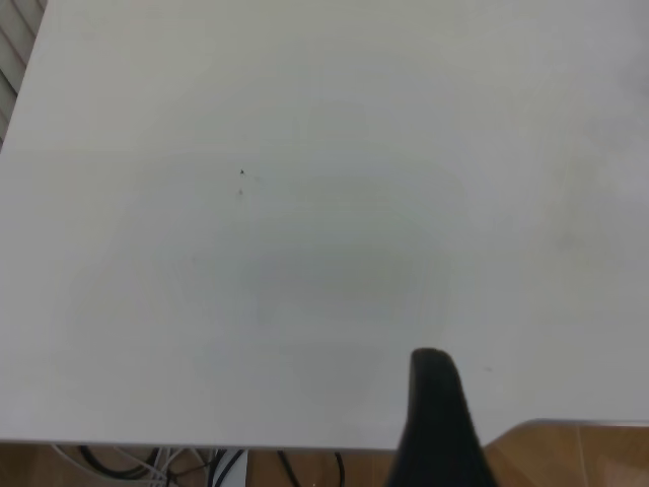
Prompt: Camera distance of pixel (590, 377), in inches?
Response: 19.0 in

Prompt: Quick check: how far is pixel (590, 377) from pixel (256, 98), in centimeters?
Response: 38.4 cm

